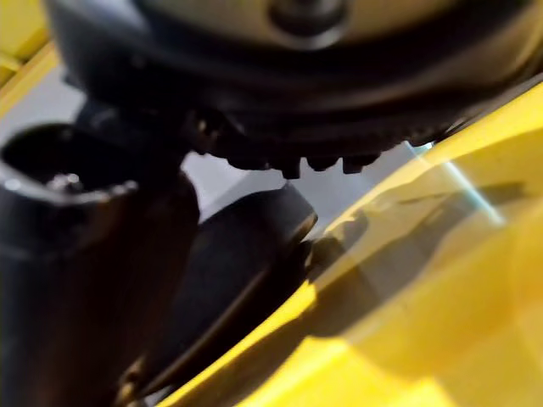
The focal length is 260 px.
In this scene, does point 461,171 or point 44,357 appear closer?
point 44,357

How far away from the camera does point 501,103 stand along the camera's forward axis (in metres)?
0.146

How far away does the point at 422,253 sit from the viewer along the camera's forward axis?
7.5 centimetres

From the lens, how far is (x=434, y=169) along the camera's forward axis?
135 millimetres

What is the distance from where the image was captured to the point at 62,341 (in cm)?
6.6

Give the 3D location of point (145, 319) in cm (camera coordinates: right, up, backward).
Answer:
(-4.3, -3.6, -8.3)

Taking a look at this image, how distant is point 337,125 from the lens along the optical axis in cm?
6.5

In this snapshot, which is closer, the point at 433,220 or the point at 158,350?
the point at 433,220

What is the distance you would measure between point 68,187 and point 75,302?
1.42 inches

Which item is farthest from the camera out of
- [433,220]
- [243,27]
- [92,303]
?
[433,220]

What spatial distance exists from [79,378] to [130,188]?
0.063 m

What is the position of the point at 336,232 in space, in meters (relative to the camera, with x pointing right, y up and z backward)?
(0.028, -0.012, -0.123)

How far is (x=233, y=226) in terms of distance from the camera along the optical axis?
0.145m

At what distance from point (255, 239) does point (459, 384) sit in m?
0.100

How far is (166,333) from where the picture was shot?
11.5cm

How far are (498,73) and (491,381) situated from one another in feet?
0.244

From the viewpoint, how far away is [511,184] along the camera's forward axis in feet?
0.230

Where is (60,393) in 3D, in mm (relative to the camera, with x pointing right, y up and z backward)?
(-59, -50, -68)

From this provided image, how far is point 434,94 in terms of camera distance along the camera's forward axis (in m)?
0.062

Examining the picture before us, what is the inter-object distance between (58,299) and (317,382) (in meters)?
0.066

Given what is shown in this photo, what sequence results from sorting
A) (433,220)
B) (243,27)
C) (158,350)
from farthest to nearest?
1. (158,350)
2. (433,220)
3. (243,27)

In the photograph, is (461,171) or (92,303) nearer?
(92,303)

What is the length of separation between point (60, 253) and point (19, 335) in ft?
0.131
